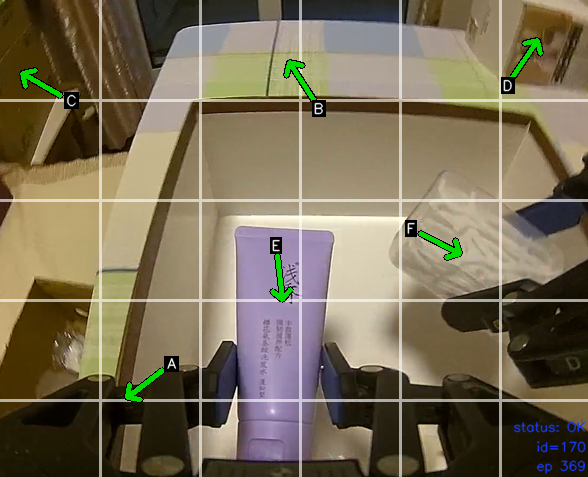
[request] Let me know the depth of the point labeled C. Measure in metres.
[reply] The camera sees the point labeled C at a depth of 0.806 meters.
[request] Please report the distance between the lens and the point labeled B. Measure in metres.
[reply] Looking through the camera, the point labeled B is about 0.418 meters away.
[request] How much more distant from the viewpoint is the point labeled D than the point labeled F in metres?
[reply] Along the depth axis, the point labeled D lies beyond the point labeled F by 0.231 meters.
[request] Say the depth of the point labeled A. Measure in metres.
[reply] The depth at the point labeled A is 0.089 meters.
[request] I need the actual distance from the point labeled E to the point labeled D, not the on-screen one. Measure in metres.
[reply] In the real scene, the point labeled E and the point labeled D are separated by 0.471 meters, point to point.
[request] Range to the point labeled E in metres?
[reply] The camera sees the point labeled E at a depth of 0.136 meters.
